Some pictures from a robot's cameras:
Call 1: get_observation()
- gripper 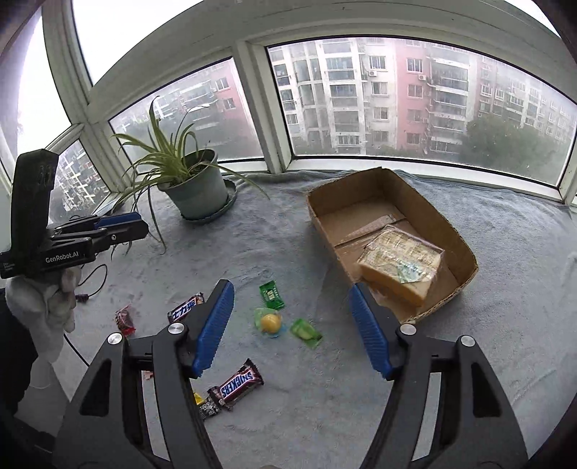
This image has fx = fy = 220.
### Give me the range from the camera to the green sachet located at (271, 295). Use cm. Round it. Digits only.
32

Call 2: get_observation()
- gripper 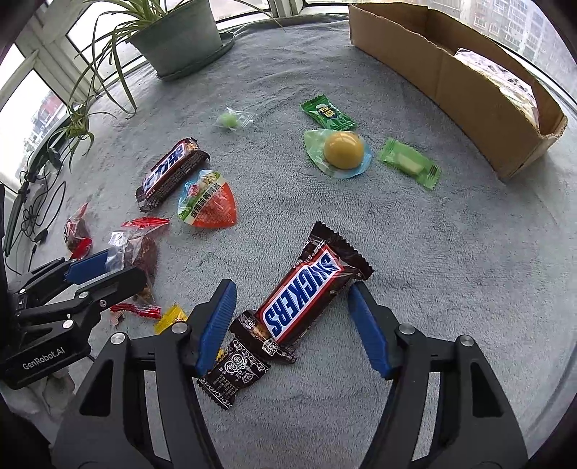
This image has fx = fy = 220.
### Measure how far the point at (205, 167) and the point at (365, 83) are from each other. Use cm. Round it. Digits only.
17

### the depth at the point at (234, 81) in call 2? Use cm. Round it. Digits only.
22

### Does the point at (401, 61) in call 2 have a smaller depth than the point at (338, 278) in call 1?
Yes.

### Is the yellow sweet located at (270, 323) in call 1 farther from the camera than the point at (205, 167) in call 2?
Yes.

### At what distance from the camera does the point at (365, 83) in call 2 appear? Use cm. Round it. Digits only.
18

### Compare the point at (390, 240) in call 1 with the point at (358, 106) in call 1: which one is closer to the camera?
point at (390, 240) in call 1

